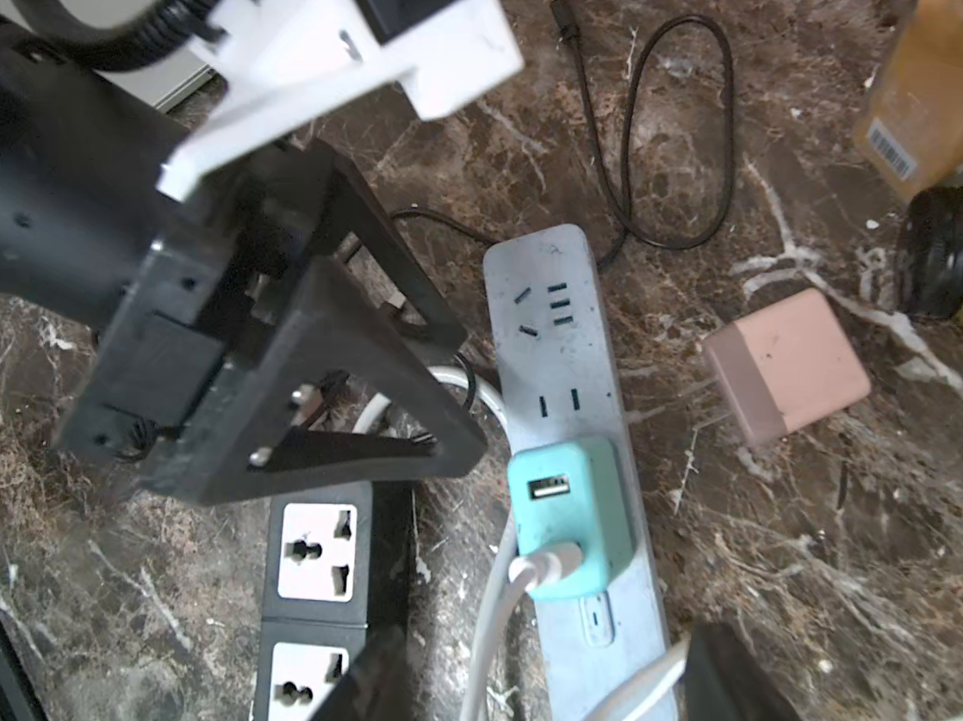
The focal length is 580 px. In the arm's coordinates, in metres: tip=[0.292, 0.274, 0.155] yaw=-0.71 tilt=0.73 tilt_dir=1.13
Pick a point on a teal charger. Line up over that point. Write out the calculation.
Teal charger: at (567, 519)
Going straight down, the gripper lands at: (612, 583)
Error right in the picture ≈ -0.012 m
Error up in the picture ≈ 0.016 m
Picture right, in the arm's axes = (cos(yaw), sin(yaw)) = (cos(-0.71), sin(-0.71)) = (0.758, -0.652)
Picture up, in the arm's axes = (-sin(yaw), cos(yaw)) = (0.652, 0.758)
Move = error right × picture right + error up × picture up = -0.012 × (0.758, -0.652) + 0.016 × (0.652, 0.758) = (0.001, 0.020) m
Target = tip + move = (0.292, 0.274) + (0.001, 0.020) = (0.293, 0.294) m
Length of the move = √(0.001² + 0.020²) = 0.02002 m
Lined up before the move (within 0.02 m)? 0.02002 ≥ 0.02, so no
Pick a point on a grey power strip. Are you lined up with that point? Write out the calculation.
Grey power strip: at (550, 313)
Going straight down, the gripper lands at: (612, 583)
Error right in the picture ≈ -0.028 m
Error up in the picture ≈ 0.084 m
Picture right, in the arm's axes = (cos(yaw), sin(yaw)) = (cos(-0.71), sin(-0.71)) = (0.758, -0.652)
Picture up, in the arm's axes = (-sin(yaw), cos(yaw)) = (0.652, 0.758)
Move = error right × picture right + error up × picture up = -0.028 × (0.758, -0.652) + 0.084 × (0.652, 0.758) = (0.034, 0.082) m
Target = tip + move = (0.292, 0.274) + (0.034, 0.082) = (0.326, 0.356) m
Length of the move = √(0.034² + 0.082²) = 0.089 m
Lined up (within 0.02 m)? 0.089 ≥ 0.02, so no
